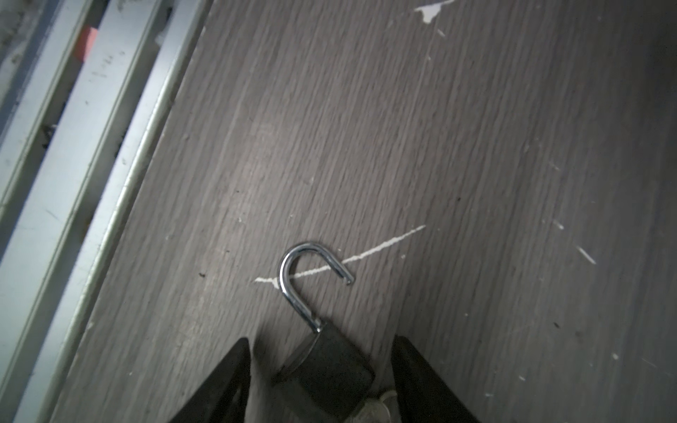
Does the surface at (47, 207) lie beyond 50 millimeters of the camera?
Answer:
yes
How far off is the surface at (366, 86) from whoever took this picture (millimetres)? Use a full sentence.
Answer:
The surface at (366, 86) sits 112 millimeters from the camera.
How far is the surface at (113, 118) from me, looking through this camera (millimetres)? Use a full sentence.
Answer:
The depth of the surface at (113, 118) is 108 millimeters.
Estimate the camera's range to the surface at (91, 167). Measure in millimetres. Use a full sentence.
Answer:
The photo places the surface at (91, 167) at a depth of 107 millimeters.
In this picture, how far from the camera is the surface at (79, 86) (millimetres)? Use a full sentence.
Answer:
The surface at (79, 86) appears at a camera distance of 108 millimeters.
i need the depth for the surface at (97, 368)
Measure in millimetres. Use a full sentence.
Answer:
The range from the camera to the surface at (97, 368) is 102 millimeters.
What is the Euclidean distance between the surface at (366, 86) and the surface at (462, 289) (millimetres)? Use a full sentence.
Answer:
The direct distance between the surface at (366, 86) and the surface at (462, 289) works out to 98 millimeters.
